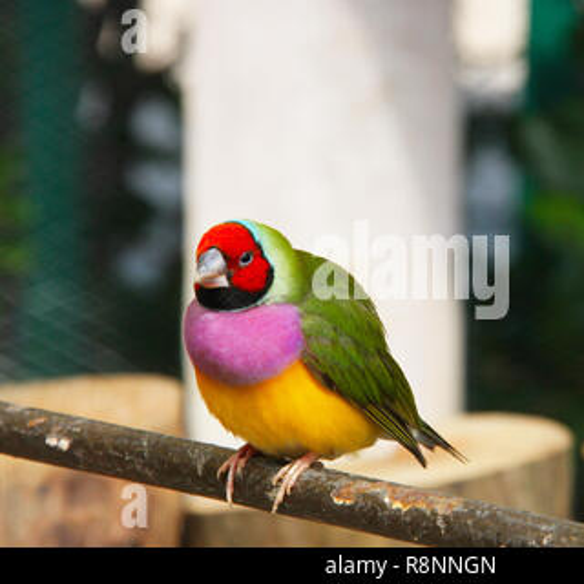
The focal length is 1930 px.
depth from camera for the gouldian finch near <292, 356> 24 in.
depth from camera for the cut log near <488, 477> 42 in.
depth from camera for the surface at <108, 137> 61 in.
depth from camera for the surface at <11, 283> 60 in.
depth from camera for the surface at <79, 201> 61 in.
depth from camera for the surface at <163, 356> 60 in.
